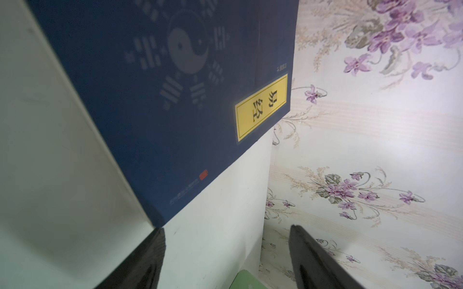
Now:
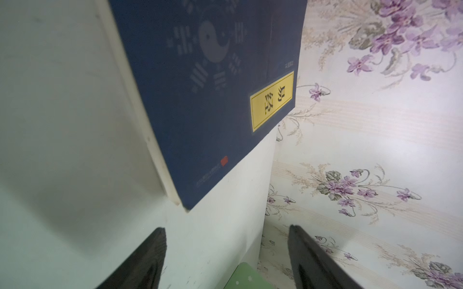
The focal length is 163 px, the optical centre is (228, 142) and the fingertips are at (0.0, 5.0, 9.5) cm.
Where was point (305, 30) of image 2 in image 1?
[298, 30]
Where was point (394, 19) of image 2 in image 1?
[393, 15]
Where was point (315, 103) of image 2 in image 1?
[311, 105]
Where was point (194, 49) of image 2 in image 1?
[163, 61]
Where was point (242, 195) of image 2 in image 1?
[238, 203]
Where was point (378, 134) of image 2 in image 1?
[379, 136]
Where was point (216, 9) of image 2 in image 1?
[189, 14]
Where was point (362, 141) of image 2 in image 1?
[362, 143]
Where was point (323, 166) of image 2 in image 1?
[321, 170]
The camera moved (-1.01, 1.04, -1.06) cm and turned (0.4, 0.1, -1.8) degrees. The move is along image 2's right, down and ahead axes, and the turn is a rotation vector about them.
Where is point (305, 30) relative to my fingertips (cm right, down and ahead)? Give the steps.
In image 1: (298, 30)
Lens distortion: small
Corrected for the turn = (298, 30) rotated by (-0.4, -0.1, 1.8) degrees = (301, 34)
Parallax in x = 301 − 305 = -4 px, too small to triangulate
Depth ≈ 19.3 cm
Right of the camera ≈ 9.1 cm
Down from the camera ≈ -12.5 cm
From the fingertips = (right, down, depth) − fingertips = (9.1, -12.5, 19.3) − (0.0, 5.0, 9.5) = (9.1, -17.5, 9.8) cm
If I closed now, would that point be between the fingertips? no
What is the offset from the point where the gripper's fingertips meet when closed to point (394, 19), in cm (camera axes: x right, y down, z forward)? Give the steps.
In image 1: (393, 15)
Lens distortion: small
Corrected for the turn = (393, 15) rotated by (-0.4, -0.1, 1.8) degrees = (395, 22)
Parallax in y = 22 − 19 = 3 px, too small to triangulate
Depth ≈ 15.8 cm
Right of the camera ≈ 16.2 cm
Down from the camera ≈ -11.2 cm
From the fingertips = (right, down, depth) − fingertips = (16.2, -11.2, 15.8) − (0.0, 5.0, 9.5) = (16.2, -16.2, 6.3) cm
If I closed now, would that point be between the fingertips? no
